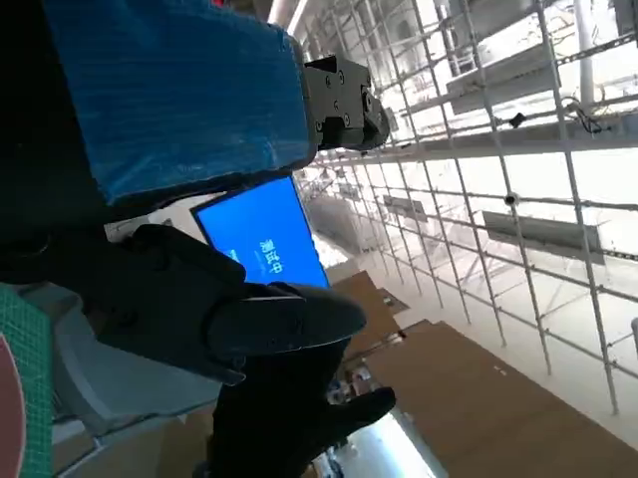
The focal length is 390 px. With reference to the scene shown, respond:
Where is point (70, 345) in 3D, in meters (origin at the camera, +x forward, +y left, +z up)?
(1.059, 0.676, -0.283)

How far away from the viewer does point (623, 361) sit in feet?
8.839

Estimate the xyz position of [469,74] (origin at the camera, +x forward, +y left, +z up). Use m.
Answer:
(3.136, -1.222, 1.354)

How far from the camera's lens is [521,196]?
3.195 metres

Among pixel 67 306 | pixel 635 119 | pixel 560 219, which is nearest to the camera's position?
pixel 67 306

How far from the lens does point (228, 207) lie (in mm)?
1315

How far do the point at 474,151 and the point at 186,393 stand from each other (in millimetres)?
3104

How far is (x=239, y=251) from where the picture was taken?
4.451 feet

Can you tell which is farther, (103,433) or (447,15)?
(447,15)

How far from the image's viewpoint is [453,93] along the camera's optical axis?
133.80 inches

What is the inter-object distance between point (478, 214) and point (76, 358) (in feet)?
11.692

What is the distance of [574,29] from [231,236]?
240.0 cm

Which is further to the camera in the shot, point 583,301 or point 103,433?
point 583,301

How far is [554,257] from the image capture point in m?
3.114

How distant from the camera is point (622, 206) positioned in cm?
239.9

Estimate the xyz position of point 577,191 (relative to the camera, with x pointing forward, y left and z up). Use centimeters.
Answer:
(266.5, -178.9, 34.3)

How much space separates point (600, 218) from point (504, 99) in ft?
3.567

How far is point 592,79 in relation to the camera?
2312 millimetres

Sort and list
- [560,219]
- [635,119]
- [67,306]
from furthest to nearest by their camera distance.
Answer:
[560,219] → [635,119] → [67,306]

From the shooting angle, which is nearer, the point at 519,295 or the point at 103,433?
the point at 103,433

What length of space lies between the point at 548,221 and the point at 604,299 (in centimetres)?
67.4

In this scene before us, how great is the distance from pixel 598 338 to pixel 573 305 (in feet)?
0.972

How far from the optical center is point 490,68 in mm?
2926
